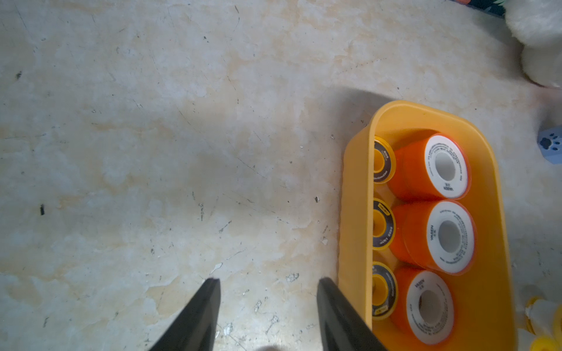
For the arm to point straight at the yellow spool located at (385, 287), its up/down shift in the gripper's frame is 10.5 cm down.
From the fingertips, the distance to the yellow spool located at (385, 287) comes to 17.6 cm.
